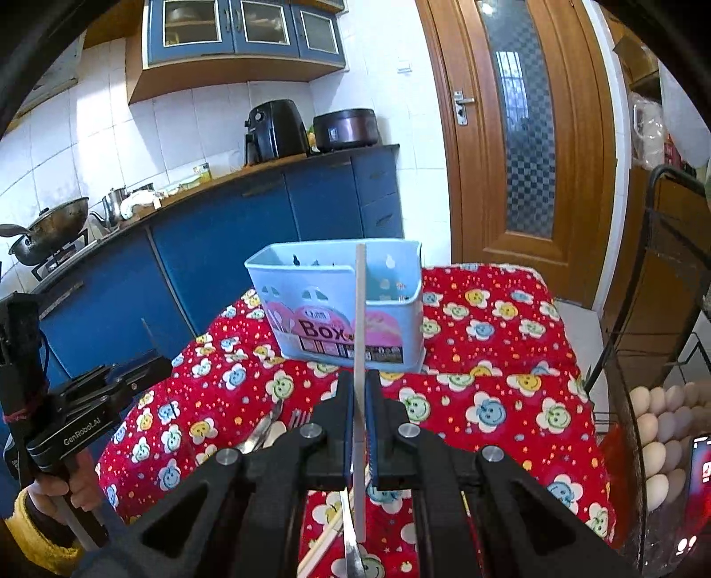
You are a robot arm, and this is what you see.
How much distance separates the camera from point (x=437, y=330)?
14.1 inches
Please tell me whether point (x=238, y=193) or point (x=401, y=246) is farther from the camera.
Point (x=238, y=193)
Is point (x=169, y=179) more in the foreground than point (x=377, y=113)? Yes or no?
Yes
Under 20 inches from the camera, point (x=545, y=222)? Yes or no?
No
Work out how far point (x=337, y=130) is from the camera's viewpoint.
42.6 inches
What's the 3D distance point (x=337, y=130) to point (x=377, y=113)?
13.2 inches
